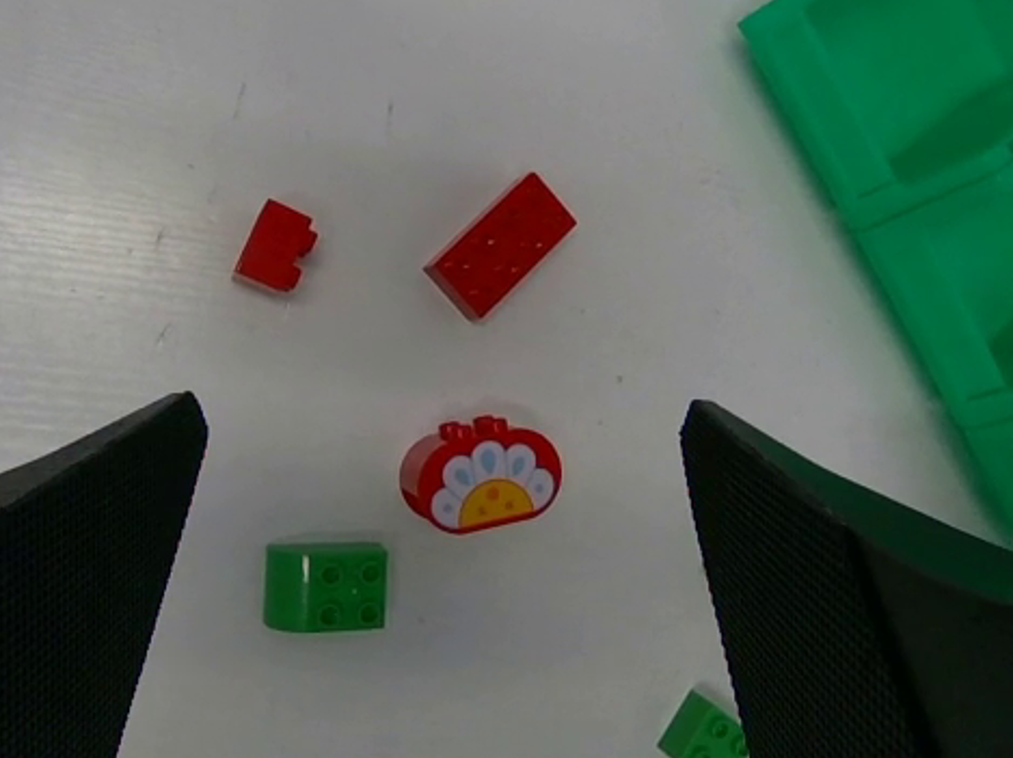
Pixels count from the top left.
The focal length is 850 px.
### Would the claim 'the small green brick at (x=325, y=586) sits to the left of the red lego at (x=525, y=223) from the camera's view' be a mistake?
no

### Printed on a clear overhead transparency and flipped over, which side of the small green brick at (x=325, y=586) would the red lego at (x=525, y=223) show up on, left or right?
left

